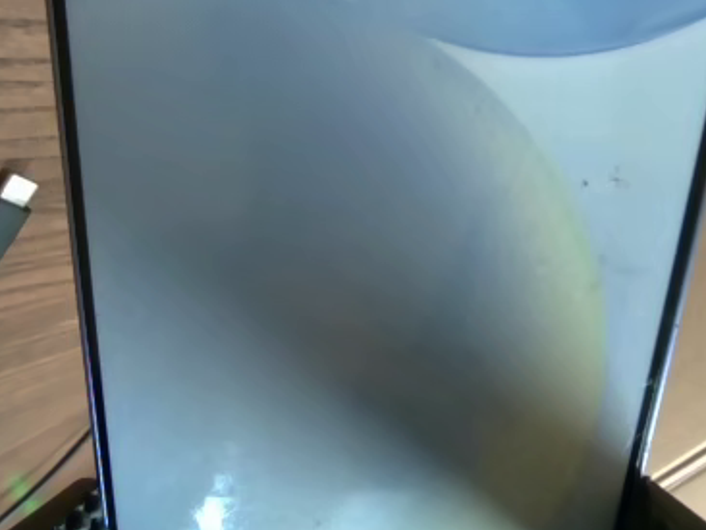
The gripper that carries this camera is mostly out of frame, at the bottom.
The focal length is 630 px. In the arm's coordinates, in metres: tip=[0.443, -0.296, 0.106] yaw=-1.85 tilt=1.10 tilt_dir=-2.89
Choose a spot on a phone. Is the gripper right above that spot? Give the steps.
Phone: pixel (388, 130)
Spot straight below the gripper: (339, 515)
Error right in the image ≈ 0.034 m
Error up in the image ≈ 0.038 m
Image right, in the arm's axes = (cos(yaw), sin(yaw)) = (cos(-1.85), sin(-1.85)) = (-0.276, -0.961)
Image up, in the arm's axes = (-sin(yaw), cos(yaw)) = (0.961, -0.276)
Move = error right × image right + error up × image up = 0.034 × (-0.276, -0.961) + 0.038 × (0.961, -0.276) = (0.027, -0.043) m
Target = tip + move = (0.443, -0.296) + (0.027, -0.043) = (0.470, -0.339) m
Length of the move = √(0.027² + (-0.043)²) = 0.051 m
Lined up (within 0.02 m)? 0.051 ≥ 0.02, so no
